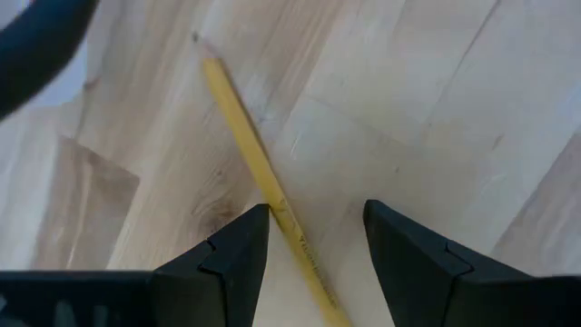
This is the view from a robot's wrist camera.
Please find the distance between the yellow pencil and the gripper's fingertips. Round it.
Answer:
about 6 cm
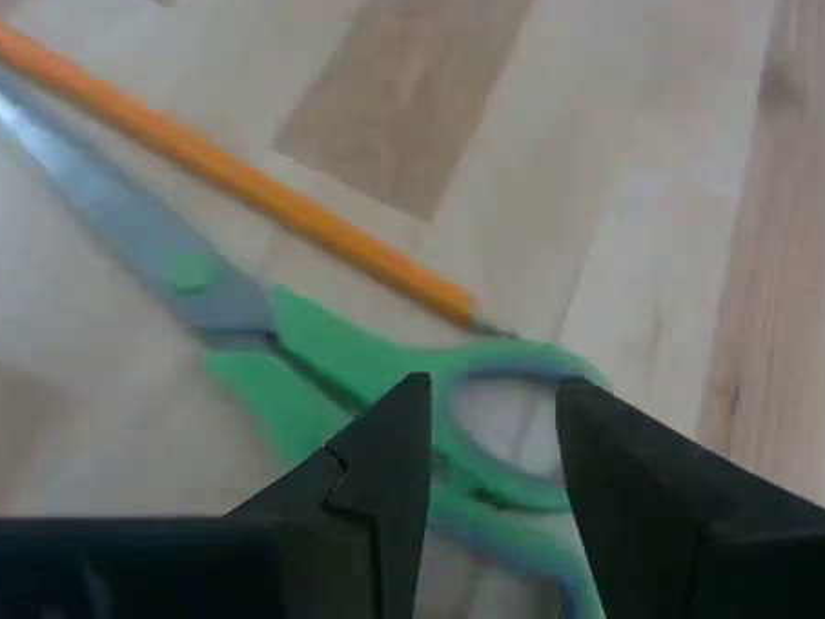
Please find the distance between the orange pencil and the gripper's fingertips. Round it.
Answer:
about 10 cm
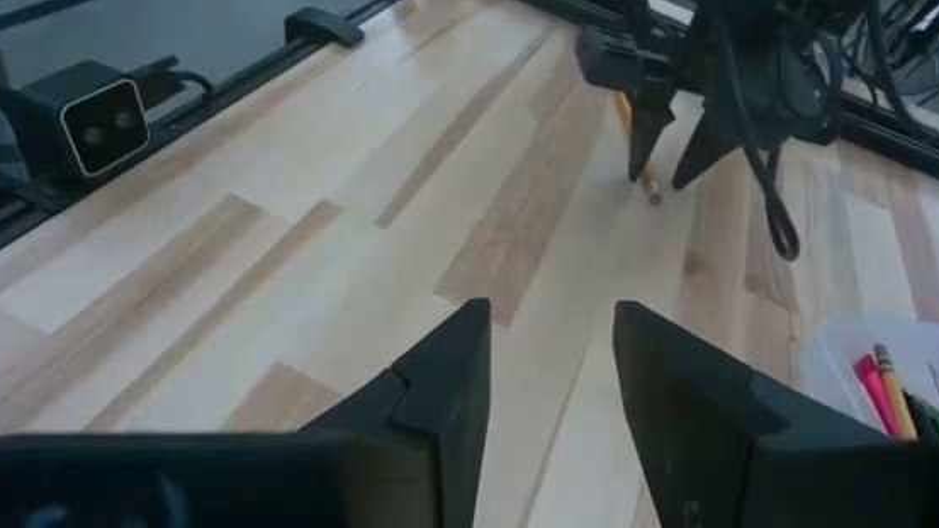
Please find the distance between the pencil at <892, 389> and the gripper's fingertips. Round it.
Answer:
about 31 cm
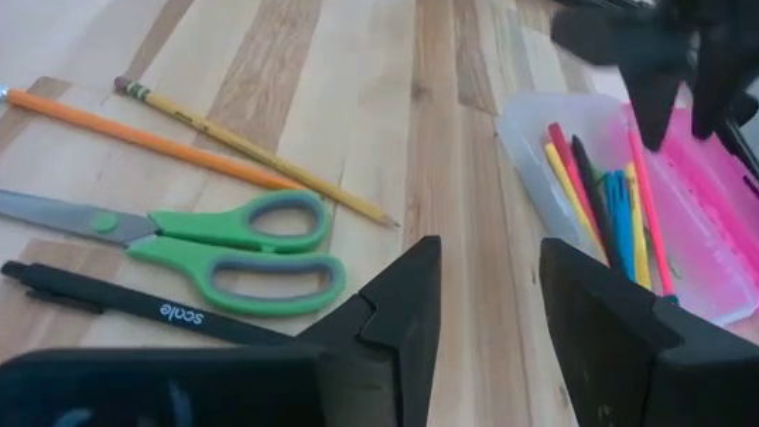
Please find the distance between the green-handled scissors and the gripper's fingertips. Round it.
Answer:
about 18 cm
